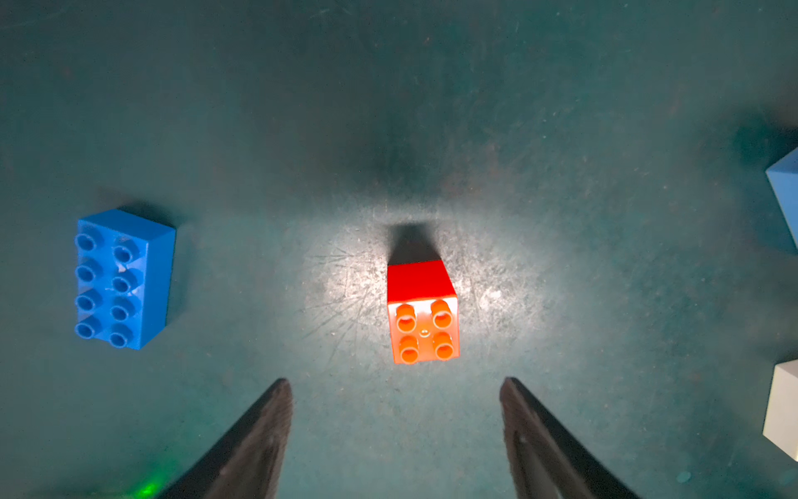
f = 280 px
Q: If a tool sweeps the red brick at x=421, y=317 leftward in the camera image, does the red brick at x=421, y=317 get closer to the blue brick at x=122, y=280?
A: Yes
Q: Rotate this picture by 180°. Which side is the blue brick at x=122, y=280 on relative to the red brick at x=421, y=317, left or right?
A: Right
